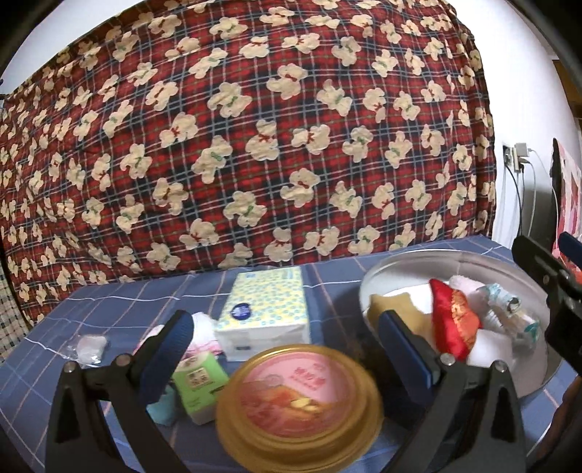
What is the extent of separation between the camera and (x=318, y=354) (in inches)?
5.97

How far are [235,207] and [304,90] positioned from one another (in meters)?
0.258

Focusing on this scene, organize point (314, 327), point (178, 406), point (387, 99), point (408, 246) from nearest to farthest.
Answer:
point (178, 406) → point (314, 327) → point (387, 99) → point (408, 246)

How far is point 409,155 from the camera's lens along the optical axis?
42.7cm

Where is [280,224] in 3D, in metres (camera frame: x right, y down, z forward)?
(-0.020, -0.023, 0.428)

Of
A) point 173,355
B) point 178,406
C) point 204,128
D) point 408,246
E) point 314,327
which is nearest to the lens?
point 173,355

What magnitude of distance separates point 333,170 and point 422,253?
223 mm

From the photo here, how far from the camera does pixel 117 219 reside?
0.360 meters

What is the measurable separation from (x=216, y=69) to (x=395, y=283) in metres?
0.481

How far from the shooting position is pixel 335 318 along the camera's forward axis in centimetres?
27.4

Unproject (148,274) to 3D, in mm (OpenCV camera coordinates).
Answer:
(-319, 80, 420)

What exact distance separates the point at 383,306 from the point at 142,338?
1.000 feet

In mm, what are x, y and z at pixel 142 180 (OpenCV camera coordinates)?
(-280, -110, 346)

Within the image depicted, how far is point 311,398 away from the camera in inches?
4.49

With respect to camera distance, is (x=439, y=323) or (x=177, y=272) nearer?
(x=439, y=323)

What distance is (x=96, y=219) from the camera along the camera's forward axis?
0.349 metres

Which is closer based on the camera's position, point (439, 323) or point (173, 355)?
point (173, 355)

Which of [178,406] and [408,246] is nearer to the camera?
[178,406]

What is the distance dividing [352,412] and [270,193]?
1.197 ft

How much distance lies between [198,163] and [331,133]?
0.822 feet

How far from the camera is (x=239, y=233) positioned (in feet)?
1.376

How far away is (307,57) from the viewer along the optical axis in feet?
1.056

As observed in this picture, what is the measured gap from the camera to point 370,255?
1.530 ft
